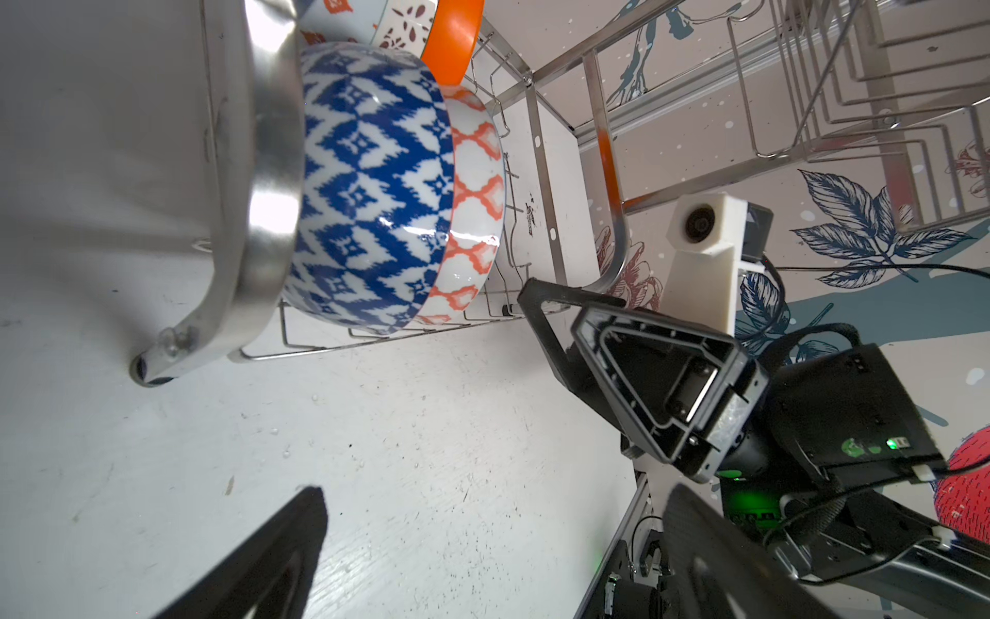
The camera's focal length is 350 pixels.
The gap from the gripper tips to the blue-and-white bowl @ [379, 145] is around 10.4cm.
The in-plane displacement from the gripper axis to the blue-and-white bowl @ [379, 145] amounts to 3.4cm to the left and 8.0cm up.
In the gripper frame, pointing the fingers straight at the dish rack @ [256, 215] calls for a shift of 5.2cm to the left and 6.9cm up.
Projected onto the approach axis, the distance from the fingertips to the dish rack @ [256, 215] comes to 1.6cm.
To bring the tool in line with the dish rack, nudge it left.
